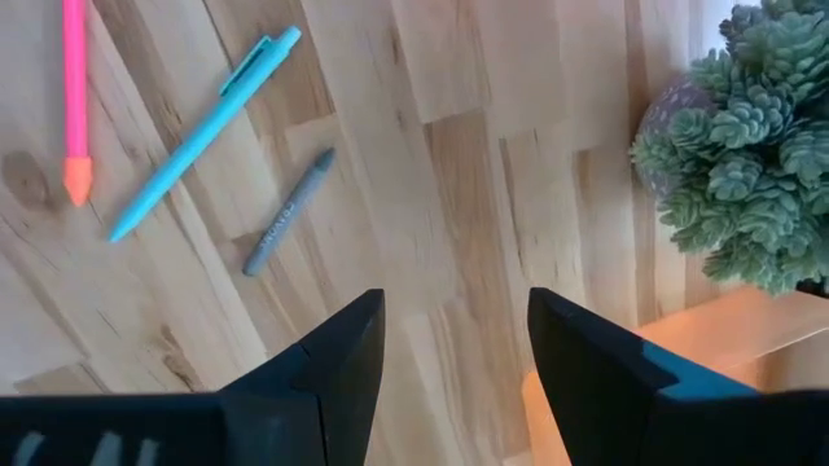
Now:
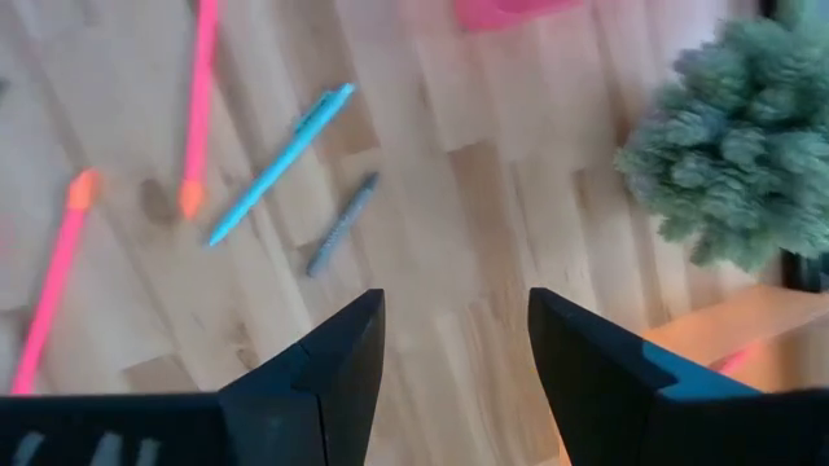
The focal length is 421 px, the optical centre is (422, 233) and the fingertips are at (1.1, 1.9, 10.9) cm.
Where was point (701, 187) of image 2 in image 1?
[743, 200]
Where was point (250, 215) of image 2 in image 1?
[167, 200]
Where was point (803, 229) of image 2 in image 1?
out of view
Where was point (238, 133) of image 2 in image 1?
[142, 94]
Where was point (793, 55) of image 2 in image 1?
out of view
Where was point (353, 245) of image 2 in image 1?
[302, 236]
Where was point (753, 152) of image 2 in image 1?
[824, 165]
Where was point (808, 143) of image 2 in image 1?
out of view
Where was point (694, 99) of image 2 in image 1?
[752, 82]
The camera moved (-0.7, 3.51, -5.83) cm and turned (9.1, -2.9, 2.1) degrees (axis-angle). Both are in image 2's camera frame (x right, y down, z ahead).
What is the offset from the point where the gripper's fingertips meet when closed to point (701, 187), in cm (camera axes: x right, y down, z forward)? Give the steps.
Same point in image 1: (743, 200)
Lens distortion: small
Without the rotation = (743, 200) rotated by (-9.1, 2.9, -2.1) degrees = (777, 254)
Parallax in x = 777 - 701 = 76 px
Pixels from centre = 777 - 422 = 355 px
Depth = (focal length * move right - pixels from centre * move ahead) / parallax = (421 * (-0.7) - 355 * (-5.83)) / 76 = (-294.7 - (-2069.65)) / 76 = 1774.95 / 76 = 23.4 cm
Right of the camera ≈ 15.7 cm
Down from the camera ≈ -2.6 cm
From the fingertips = (right, down, depth) - fingertips = (15.7, -2.6, 23.4) - (1.1, 1.9, 10.9) = (14.6, -4.5, 12.5) cm
Between the fingers? no
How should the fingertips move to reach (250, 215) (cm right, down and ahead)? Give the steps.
Same point in image 1: (167, 200)
Lens distortion: small
Without the rotation = (167, 200) rotated by (-9.1, 2.9, -2.1) degrees = (195, 276)
Parallax in y = 276 - 215 = 61 px
Pixels from centre = 276 - 233 = 43 px
Depth = (focal length * move down - pixels from centre * move ahead) / parallax = (421 * 3.51 - 43 * (-5.83)) / 61 = (1477.71 - (-250.69)) / 61 = 1728.4 / 61 = 28.3 cm
Right of the camera = (x - centre x) * depth / focal length = (250 - 422) * 28.3 / 421 = -11.6 cm
Down from the camera = (y - centre y) * depth / focal length = (215 - 233) * 28.3 / 421 = -1.2 cm
From the fingertips = (right, down, depth) - fingertips = (-11.6, -1.2, 28.3) - (1.1, 1.9, 10.9) = (-12.7, -3.1, 17.4) cm
Between the fingers? no
